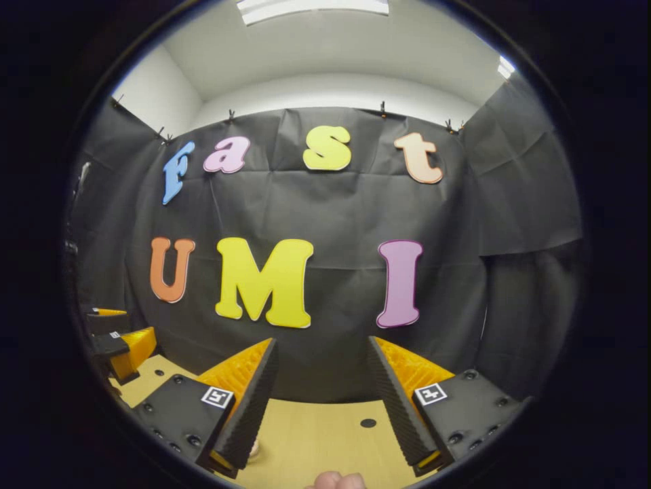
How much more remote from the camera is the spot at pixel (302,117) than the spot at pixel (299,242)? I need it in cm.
11.7 centimetres
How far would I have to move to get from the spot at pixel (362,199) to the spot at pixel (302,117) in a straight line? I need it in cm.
53.3 centimetres
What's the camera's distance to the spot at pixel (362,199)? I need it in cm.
76.5 centimetres
